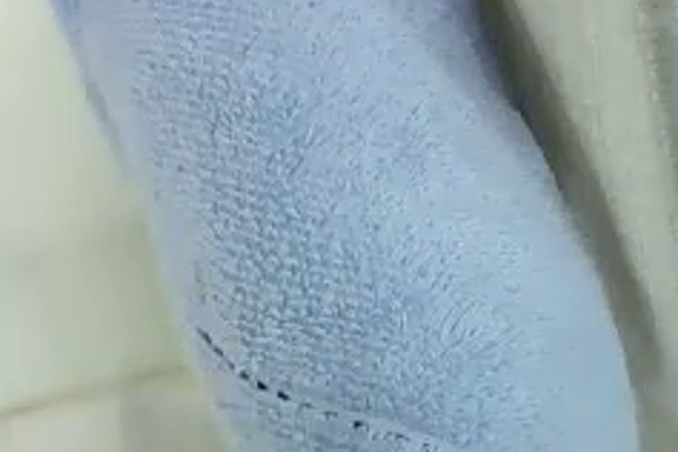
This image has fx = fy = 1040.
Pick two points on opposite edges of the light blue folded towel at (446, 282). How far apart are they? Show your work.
Actual span ≈ 5.3 cm
Edges: (210, 380), (574, 229)
Apparent span = √((574 − 210)² + (380 − 229)²) = 394 px
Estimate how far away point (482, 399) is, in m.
0.124
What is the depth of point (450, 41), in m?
0.149
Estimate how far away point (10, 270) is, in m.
0.260
